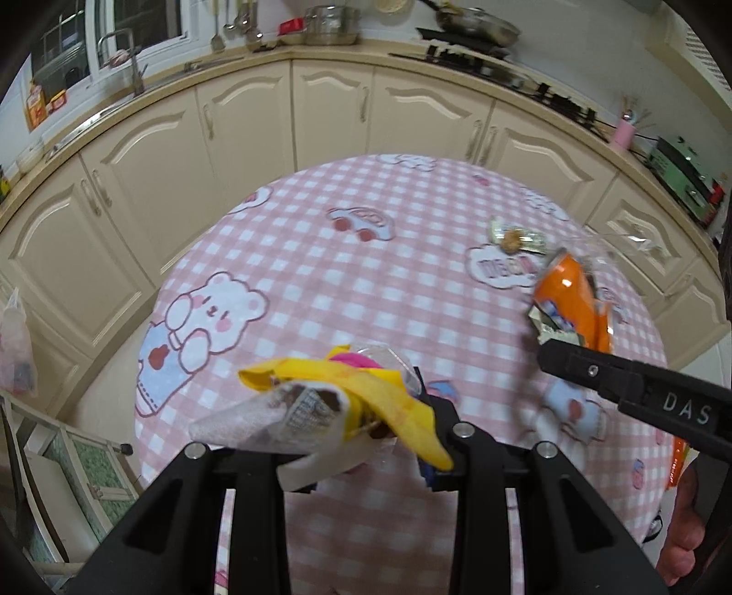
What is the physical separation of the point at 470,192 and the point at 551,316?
201 mm

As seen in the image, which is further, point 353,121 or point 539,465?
point 353,121

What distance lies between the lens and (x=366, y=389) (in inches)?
2.59

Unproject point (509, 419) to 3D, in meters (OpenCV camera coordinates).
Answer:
(0.098, 0.078, 0.167)

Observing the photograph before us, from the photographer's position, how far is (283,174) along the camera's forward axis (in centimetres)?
119.0

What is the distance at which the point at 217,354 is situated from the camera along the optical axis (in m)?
0.174

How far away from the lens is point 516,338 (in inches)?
7.99

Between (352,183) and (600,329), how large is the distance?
282mm

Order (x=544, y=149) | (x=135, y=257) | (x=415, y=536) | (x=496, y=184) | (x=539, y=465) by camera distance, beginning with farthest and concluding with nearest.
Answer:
(x=135, y=257), (x=544, y=149), (x=496, y=184), (x=415, y=536), (x=539, y=465)

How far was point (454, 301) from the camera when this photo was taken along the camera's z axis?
8.54 inches

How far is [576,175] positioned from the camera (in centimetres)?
56.8

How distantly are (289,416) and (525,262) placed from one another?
0.271 metres

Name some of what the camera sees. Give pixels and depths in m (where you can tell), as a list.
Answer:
- plastic bag (16, 348)
- silvery wrapper (275, 417): 0.061 m
- pink checked table (320, 275): 0.219 m
- orange packet (677, 462)
- can (572, 298): 0.167 m

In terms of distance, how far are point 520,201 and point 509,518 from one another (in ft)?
1.157

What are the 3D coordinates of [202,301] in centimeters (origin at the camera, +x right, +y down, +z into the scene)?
(-13.1, -0.4, 19.6)

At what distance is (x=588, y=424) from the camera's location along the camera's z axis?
0.163 m

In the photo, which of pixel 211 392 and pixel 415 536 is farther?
pixel 211 392

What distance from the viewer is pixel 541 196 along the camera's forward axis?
33.7cm
